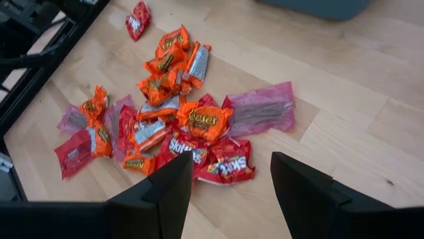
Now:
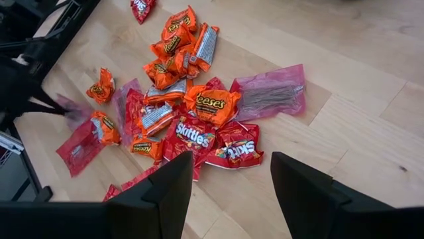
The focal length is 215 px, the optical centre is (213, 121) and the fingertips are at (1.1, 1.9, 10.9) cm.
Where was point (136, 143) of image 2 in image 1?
[129, 158]
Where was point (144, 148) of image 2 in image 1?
[137, 164]
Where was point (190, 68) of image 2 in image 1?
[183, 85]
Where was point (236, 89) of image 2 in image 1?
[228, 106]
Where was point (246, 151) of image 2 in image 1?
[238, 166]
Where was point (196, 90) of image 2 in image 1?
[189, 107]
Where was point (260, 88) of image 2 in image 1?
[251, 104]
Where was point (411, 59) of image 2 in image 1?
[393, 77]
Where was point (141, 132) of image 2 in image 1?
[134, 148]
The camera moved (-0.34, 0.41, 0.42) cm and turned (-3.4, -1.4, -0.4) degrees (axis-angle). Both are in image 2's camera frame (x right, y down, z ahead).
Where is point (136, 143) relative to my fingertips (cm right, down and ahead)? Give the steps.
Match in image 1: (129, 158)
Lens distortion: small
With the camera's turn undone = (129, 158) rotated by (3.4, 1.4, 0.4) degrees = (135, 144)
Shift in x = 135 - 136 = -1 px, too small to triangulate
Depth by eye ~ 32.3 cm
Right of the camera = (x - centre x) * depth / focal length = (136 - 213) * 32.3 / 215 = -11.6 cm
Down from the camera = (y - centre y) * depth / focal length = (143 - 121) * 32.3 / 215 = 3.3 cm
From the fingertips = (right, down, depth) - fingertips = (-11.6, 3.3, 32.3) - (1.1, 1.9, 10.9) = (-12.7, 1.4, 21.4) cm
Between the fingers? no
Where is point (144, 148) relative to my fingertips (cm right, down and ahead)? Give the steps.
Match in image 1: (137, 164)
Lens distortion: small
With the camera's turn undone = (137, 164) rotated by (3.4, 1.4, 0.4) degrees = (143, 150)
Shift in y = 150 - 148 = 2 px, too small to triangulate
Depth by eye ~ 31.3 cm
Right of the camera = (x - centre x) * depth / focal length = (144 - 213) * 31.3 / 215 = -10.0 cm
Down from the camera = (y - centre y) * depth / focal length = (148 - 121) * 31.3 / 215 = 3.9 cm
From the fingertips = (right, down, depth) - fingertips = (-10.0, 3.9, 31.3) - (1.1, 1.9, 10.9) = (-11.1, 2.0, 20.4) cm
Between the fingers? no
